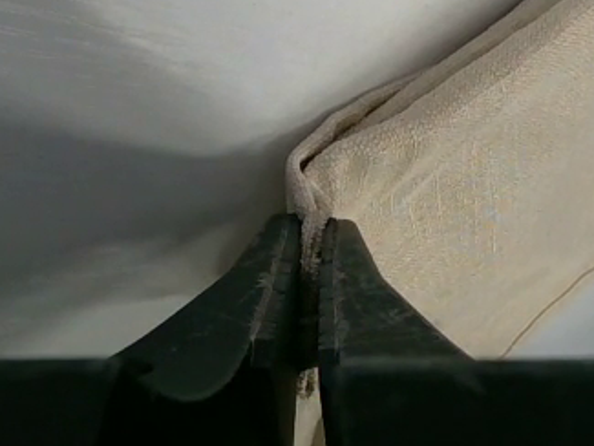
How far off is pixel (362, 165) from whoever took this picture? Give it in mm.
Looks like 163 mm.
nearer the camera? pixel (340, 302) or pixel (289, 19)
Going with pixel (340, 302).
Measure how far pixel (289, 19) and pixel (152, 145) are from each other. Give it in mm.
Approximately 34 mm.
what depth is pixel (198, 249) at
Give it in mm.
Looks like 154 mm.
